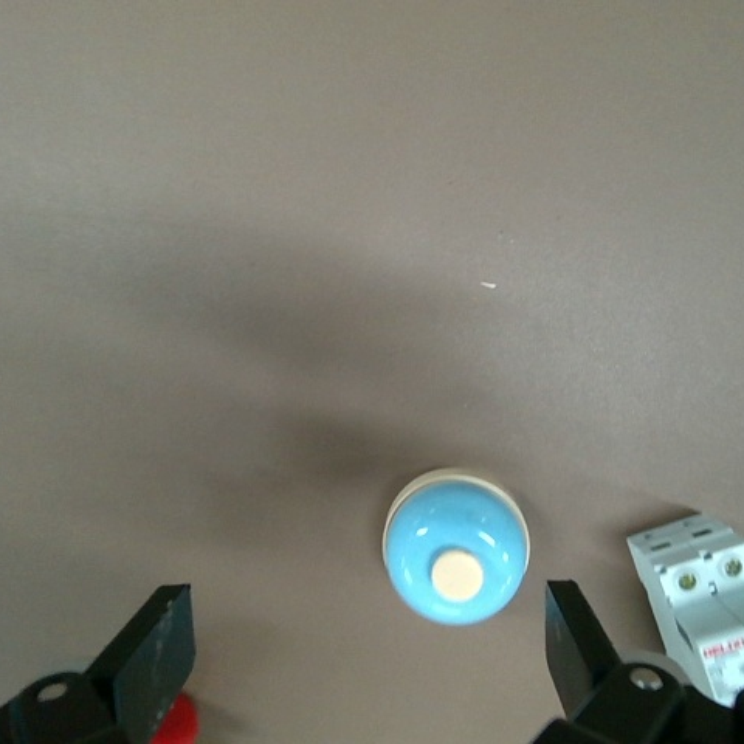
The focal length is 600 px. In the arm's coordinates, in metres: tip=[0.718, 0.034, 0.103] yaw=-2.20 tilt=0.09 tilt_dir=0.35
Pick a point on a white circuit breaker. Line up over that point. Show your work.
White circuit breaker: at (715, 613)
Spot straight below the gripper: (397, 498)
Gap right in the image ≈ 0.118 m
Gap up in the image ≈ -0.031 m
Image right, in the arm's axes = (cos(yaw), sin(yaw)) = (cos(-2.20), sin(-2.20)) = (-0.589, -0.808)
Image up, in the arm's axes = (-sin(yaw), cos(yaw)) = (0.808, -0.589)
Move = gap right * image right + gap up * image up = 0.118 * (-0.589, -0.808) + (-0.031) * (0.808, -0.589) = (-0.095, -0.077) m
Goal = tip + move = (0.718, 0.034) + (-0.095, -0.077) = (0.623, -0.043) m
Distance to move = sqrt((-0.095)^2 + (-0.077)^2) = 0.122 m
Lined up already (within 0.02 m)? 0.122 >= 0.02, so no
